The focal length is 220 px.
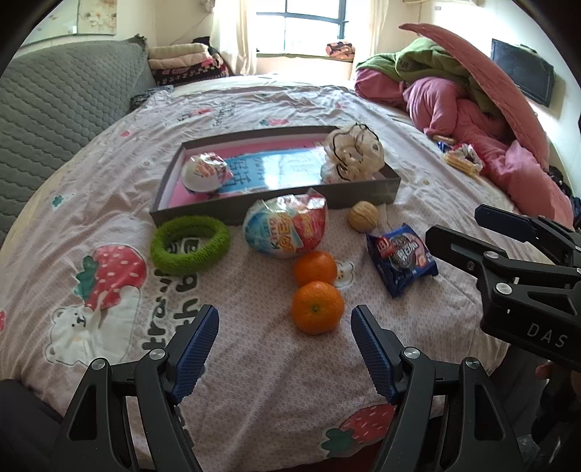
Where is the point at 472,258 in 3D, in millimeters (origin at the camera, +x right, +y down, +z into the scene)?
(92, 5, 83)

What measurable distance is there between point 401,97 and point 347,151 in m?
0.786

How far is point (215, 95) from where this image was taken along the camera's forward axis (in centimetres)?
71.1

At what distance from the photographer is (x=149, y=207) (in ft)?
0.877

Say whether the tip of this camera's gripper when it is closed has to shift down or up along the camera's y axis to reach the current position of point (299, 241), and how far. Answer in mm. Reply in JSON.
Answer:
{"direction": "up", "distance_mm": 41}

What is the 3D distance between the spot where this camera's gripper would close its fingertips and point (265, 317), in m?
0.049

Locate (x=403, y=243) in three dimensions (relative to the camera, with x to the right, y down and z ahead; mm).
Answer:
(113, -5, 195)

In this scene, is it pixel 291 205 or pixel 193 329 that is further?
pixel 291 205

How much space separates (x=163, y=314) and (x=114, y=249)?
11.1 cm

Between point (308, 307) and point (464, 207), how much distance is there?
1.091 ft

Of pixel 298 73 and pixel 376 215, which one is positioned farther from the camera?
pixel 298 73

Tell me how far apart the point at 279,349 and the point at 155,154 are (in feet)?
1.416

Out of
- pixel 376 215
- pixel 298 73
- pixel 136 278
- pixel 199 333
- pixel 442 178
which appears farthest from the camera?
pixel 298 73

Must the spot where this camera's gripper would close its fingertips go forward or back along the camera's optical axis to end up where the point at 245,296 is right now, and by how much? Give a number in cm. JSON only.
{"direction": "forward", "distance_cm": 5.5}

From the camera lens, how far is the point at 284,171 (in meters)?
0.312

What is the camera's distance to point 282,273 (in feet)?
0.660

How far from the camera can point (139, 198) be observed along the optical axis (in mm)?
285

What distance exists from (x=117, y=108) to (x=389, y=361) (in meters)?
1.401

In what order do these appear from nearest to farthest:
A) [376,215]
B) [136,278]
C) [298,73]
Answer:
[136,278], [376,215], [298,73]

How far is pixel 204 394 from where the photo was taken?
0.426 feet

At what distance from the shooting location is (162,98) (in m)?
0.754

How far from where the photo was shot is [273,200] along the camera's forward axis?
0.638 ft

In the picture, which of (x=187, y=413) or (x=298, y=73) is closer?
(x=187, y=413)

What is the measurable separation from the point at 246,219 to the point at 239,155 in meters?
0.215

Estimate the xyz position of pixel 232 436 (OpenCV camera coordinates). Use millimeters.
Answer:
(-38, 131, 112)

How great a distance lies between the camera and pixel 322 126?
15.60 inches

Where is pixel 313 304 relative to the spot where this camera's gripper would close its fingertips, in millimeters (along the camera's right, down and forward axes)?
(19, 4, 23)
